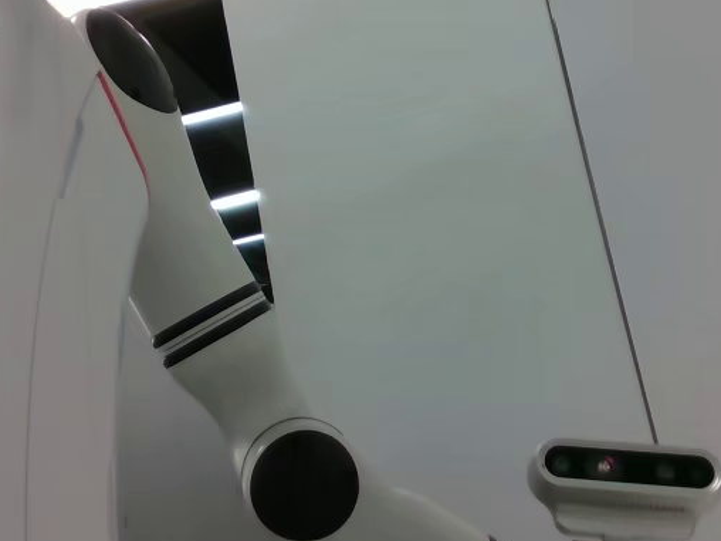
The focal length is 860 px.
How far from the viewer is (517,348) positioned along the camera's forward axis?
0.870 metres

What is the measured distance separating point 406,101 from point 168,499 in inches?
60.43

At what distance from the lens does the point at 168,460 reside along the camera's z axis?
7.152ft

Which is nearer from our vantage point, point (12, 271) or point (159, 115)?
point (12, 271)

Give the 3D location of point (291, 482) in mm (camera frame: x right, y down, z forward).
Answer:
(-36, 112, 461)

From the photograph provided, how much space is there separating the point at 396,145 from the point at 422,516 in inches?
21.02

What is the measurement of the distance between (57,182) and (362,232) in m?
0.618

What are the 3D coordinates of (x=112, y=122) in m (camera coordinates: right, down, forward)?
(-0.109, -0.065, 0.382)

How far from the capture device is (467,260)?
89.8 cm

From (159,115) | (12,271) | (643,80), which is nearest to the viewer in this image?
(12,271)

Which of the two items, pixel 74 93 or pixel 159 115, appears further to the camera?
pixel 159 115

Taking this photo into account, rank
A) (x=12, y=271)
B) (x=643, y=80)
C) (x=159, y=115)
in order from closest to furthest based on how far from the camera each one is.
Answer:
1. (x=12, y=271)
2. (x=159, y=115)
3. (x=643, y=80)

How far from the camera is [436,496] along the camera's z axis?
0.866 metres

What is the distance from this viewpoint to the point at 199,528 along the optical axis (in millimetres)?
2141

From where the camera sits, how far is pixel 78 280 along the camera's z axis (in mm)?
335

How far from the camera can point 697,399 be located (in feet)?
2.654

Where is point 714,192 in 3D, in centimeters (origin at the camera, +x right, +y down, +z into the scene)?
(34.3, -7.6, 82.7)

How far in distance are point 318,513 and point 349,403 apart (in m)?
0.455

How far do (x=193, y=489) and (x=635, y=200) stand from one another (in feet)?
5.221

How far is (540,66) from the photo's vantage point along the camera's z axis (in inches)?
35.21

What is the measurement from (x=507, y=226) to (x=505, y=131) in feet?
0.335

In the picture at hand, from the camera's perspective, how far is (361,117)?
3.136 ft

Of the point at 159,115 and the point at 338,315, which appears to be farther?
the point at 338,315
